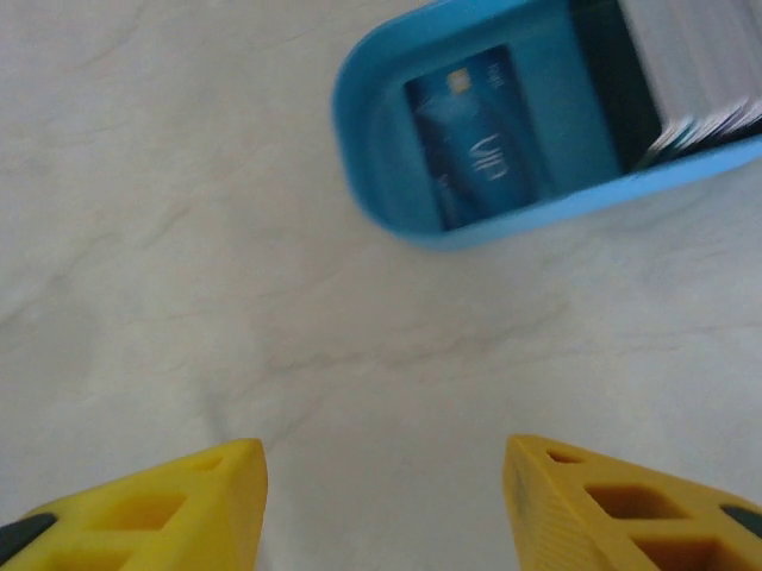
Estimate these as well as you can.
To grab the card at (x=476, y=131), do I steer left or right?
=> right
How far away from the viewer does the card at (x=476, y=131) sit? In m, please. No need to be exact.
=> 0.22
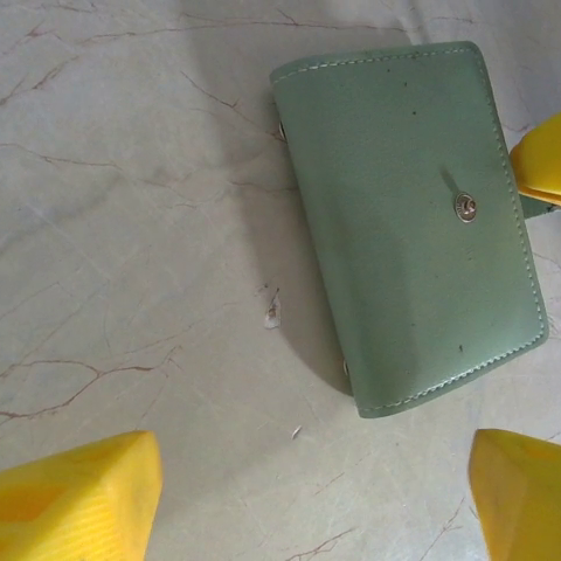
To grab the small metal snap at (x=465, y=207), do I steer left or right?
=> right
How far away from the viewer does the holder at (x=410, y=223) sit? In m, please. No need to be exact.
=> 0.13
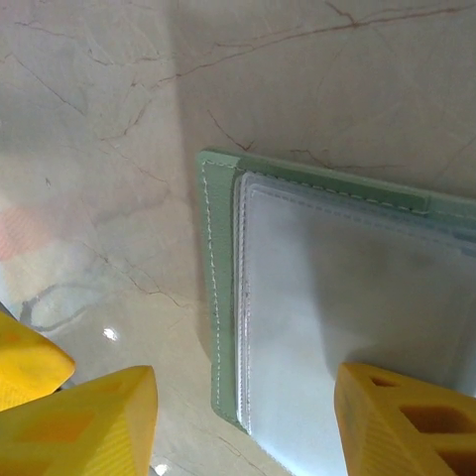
To grab the card holder at (x=372, y=298), do I steer left or right?
=> right
How far away from the viewer does the card holder at (x=372, y=298) sit? In m, please. No need to be exact.
=> 0.08
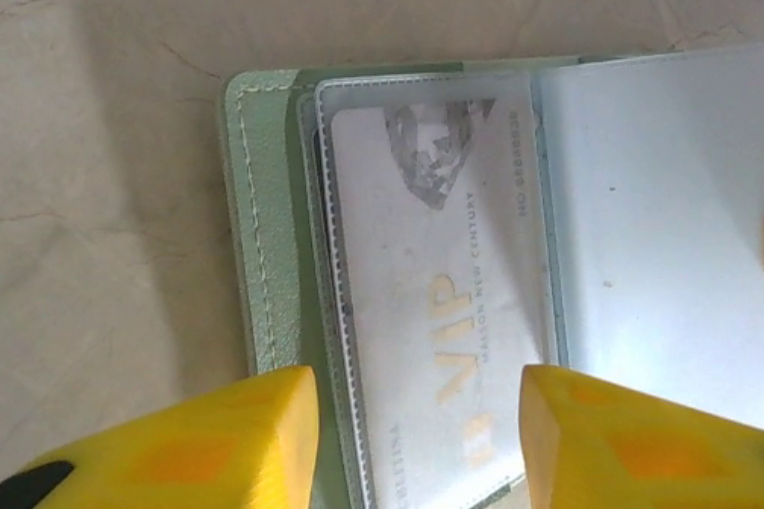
To grab the sage-green card holder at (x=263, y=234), do I steer left or right?
=> left
How far away from the viewer does the sage-green card holder sit? In m, please. No need to be exact.
=> 0.10
